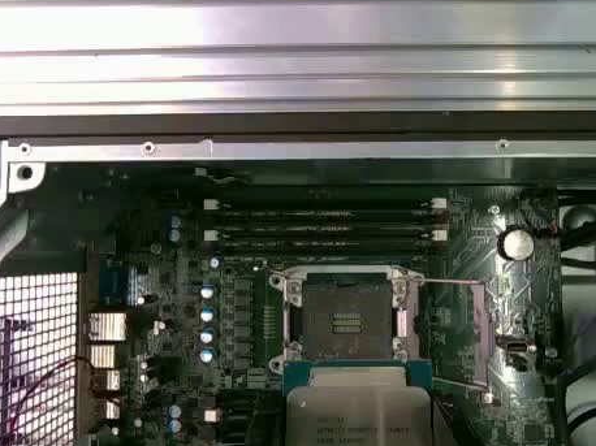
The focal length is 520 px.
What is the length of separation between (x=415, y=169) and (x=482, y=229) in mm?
82

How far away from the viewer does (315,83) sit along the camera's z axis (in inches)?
14.66

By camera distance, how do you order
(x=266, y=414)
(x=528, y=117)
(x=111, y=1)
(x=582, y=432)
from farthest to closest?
(x=111, y=1), (x=582, y=432), (x=528, y=117), (x=266, y=414)

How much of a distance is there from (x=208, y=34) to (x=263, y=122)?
213mm

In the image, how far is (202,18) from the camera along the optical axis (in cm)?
38.2

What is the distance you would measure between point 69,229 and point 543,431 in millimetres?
313

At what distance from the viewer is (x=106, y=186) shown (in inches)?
11.44

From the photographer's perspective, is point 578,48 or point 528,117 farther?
point 578,48

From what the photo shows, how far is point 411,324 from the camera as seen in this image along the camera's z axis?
32.9cm

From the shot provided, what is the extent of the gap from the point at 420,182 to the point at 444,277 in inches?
2.56

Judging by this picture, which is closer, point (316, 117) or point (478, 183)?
point (316, 117)

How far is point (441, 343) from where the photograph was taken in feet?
1.102

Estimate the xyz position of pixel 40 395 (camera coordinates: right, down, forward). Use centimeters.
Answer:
(-13.7, 9.2, 28.1)

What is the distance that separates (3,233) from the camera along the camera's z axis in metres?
0.223

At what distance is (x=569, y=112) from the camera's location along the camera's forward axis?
19.4 centimetres

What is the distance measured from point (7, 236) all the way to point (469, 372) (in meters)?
0.276

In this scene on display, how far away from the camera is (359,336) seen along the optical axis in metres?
0.338

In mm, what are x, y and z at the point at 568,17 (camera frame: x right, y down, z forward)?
(198, -151, 362)

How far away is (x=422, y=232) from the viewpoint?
0.337 m

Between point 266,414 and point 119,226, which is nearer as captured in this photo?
point 266,414

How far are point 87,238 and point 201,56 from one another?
163mm

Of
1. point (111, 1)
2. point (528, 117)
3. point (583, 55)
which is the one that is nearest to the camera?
point (528, 117)

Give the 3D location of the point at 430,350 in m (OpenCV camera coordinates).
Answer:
(0.087, 0.084, 0.336)
